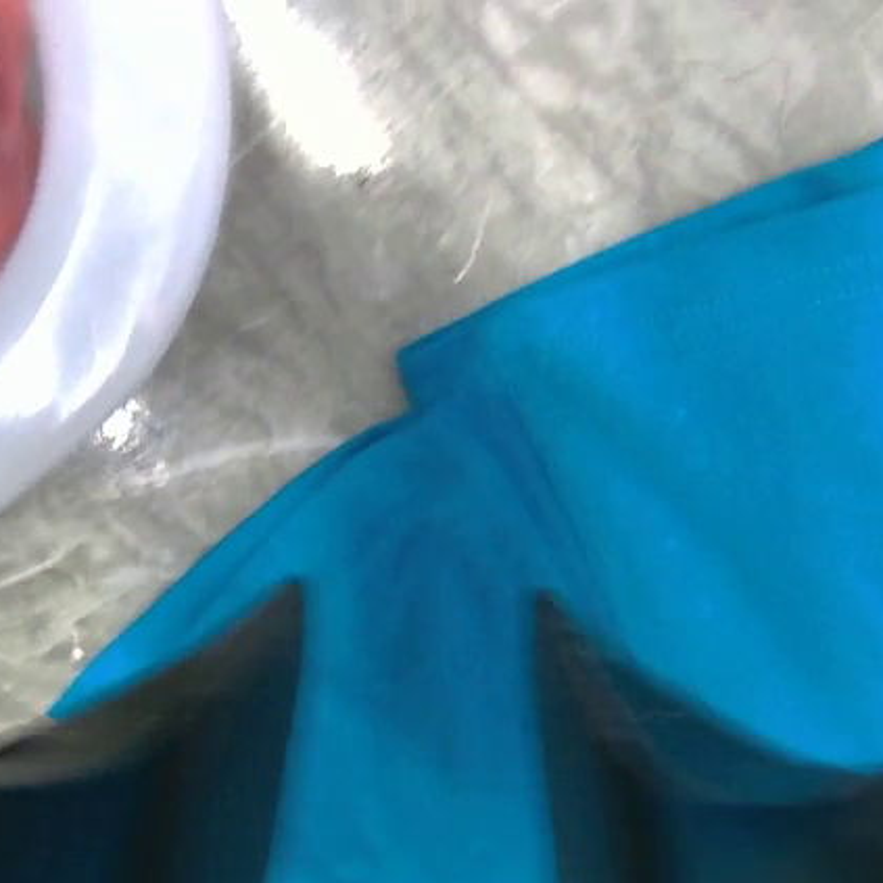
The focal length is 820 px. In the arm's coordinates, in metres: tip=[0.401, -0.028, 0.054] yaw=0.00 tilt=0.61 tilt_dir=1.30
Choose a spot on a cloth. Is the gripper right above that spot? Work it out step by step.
Cloth: pixel (710, 437)
Spot straight below the gripper: (393, 534)
Offset right in the image ≈ 0.073 m
Offset up in the image ≈ 0.022 m
Image right, in the arm's axes = (cos(yaw), sin(yaw)) = (cos(0.00), sin(0.00)) = (1.000, 0.000)
Image up, in the arm's axes = (-sin(yaw), cos(yaw)) = (0.000, 1.000)
Move = offset right · image right + offset up · image up = 0.073 · (1.000, 0.000) + 0.022 · (0.000, 1.000) = (0.073, 0.022) m
Goal = tip + move = (0.401, -0.028) + (0.073, 0.022) = (0.474, -0.006) m
Length of the move = √(0.073² + 0.022²) = 0.076 m
Lined up (within 0.02 m)? 0.076 ≥ 0.02, so no
